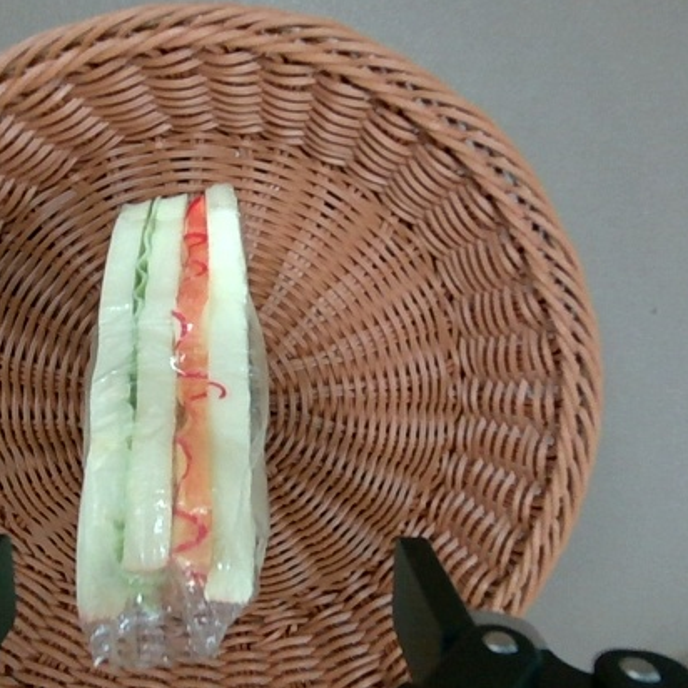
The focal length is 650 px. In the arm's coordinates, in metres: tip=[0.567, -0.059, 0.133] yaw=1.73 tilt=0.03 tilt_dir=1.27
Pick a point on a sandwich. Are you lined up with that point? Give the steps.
Sandwich: pixel (174, 431)
Going straight down, the gripper lands at: (210, 525)
Gap right in the picture ≈ -0.011 m
Gap up in the picture ≈ 0.020 m
Picture right, in the arm's axes = (cos(yaw), sin(yaw)) = (cos(1.73), sin(1.73)) = (-0.159, 0.987)
Picture up, in the arm's axes = (-sin(yaw), cos(yaw)) = (-0.987, -0.159)
Move = gap right × picture right + gap up × picture up = -0.011 × (-0.159, 0.987) + 0.020 × (-0.987, -0.159) = (-0.018, -0.014) m
Target = tip + move = (0.567, -0.059) + (-0.018, -0.014) = (0.549, -0.073) m
Distance to move = √((-0.018)² + (-0.014)²) = 0.023 m
Lined up (within 0.02 m)? 0.023 ≥ 0.02, so no
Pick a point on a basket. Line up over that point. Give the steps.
Basket: pixel (438, 348)
Going straight down, the gripper lands at: (210, 525)
Gap right in the picture ≈ 0.093 m
Gap up in the picture ≈ 0.027 m
Picture right, in the arm's axes = (cos(yaw), sin(yaw)) = (cos(1.73), sin(1.73)) = (-0.159, 0.987)
Picture up, in the arm's axes = (-sin(yaw), cos(yaw)) = (-0.987, -0.159)
Move = gap right × picture right + gap up × picture up = 0.093 × (-0.159, 0.987) + 0.027 × (-0.987, -0.159) = (-0.041, 0.087) m
Target = tip + move = (0.567, -0.059) + (-0.041, 0.087) = (0.526, 0.028) m
Distance to move = √((-0.041)² + 0.087²) = 0.096 m
Lined up before the move (within 0.02 m)? 0.096 ≥ 0.02, so no
